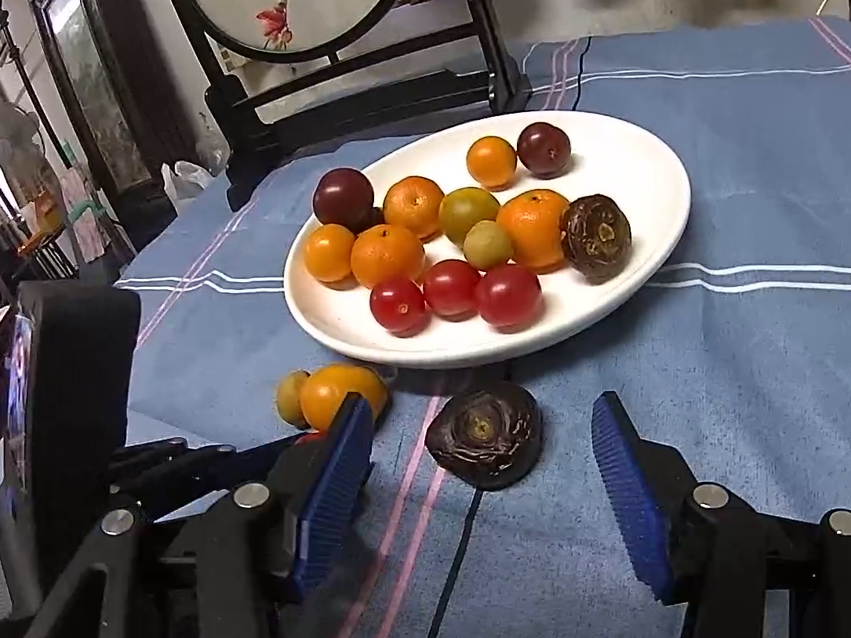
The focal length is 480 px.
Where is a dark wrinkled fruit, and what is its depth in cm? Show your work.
Position in the image: (487, 433)
Endpoints: (460, 477), (520, 387)
Size in pixels = sqrt((520 - 460)**2 + (477 - 387)**2) = 108 px
Physical size ~ 4.3 cm
Distance = focal length * physical size / size in pixels = 480 * 4.3 / 108 = 19.1 cm
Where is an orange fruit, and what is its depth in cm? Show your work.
Position in the image: (387, 250)
Endpoints: (350, 261), (423, 247)
Size in pixels = sqrt((423 - 350)**2 + (261 - 247)**2) = 74 px
Physical size ~ 4.4 cm
Distance = focal length * physical size / size in pixels = 480 * 4.4 / 74 = 28.5 cm
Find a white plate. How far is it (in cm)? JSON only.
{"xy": [622, 161], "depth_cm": 31.5}
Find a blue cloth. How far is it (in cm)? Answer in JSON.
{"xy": [844, 335], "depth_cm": 17.5}
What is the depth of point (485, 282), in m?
0.231
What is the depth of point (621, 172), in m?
0.311
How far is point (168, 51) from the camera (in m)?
1.270
